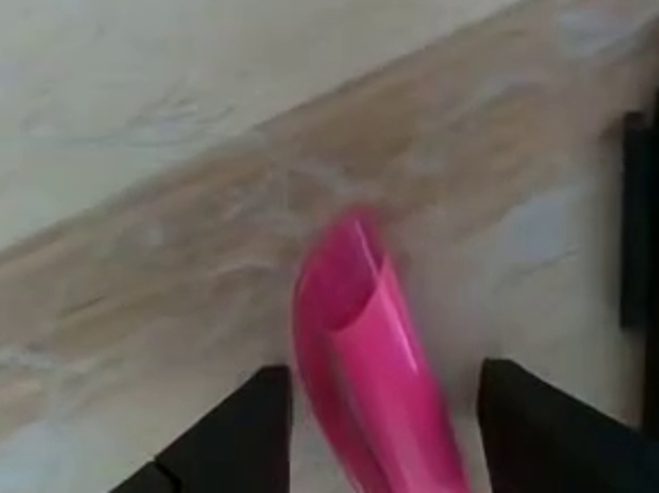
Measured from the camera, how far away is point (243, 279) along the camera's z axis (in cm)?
9.4

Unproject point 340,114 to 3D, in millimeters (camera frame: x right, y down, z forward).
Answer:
(1, -16, 88)

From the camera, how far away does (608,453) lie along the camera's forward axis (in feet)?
0.249

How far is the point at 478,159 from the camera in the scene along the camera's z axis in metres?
0.090

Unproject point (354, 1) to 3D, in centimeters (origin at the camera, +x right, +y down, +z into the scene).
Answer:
(0.3, -2.8, 8.4)

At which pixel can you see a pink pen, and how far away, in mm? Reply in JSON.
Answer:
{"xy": [372, 378], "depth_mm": 95}

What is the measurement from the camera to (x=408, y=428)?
9.7cm

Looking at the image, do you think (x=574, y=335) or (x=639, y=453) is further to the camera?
(x=574, y=335)

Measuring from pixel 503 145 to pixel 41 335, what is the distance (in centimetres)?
6.6

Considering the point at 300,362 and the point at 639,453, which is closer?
the point at 639,453

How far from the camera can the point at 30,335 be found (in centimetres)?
9.9

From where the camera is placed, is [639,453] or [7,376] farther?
[7,376]

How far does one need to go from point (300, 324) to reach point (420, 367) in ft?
0.055

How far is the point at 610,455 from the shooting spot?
7.5 centimetres

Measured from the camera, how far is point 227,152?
0.296 ft

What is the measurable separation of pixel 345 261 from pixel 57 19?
4.5cm

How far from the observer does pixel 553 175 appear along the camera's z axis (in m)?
0.090

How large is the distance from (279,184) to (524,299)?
0.035 meters
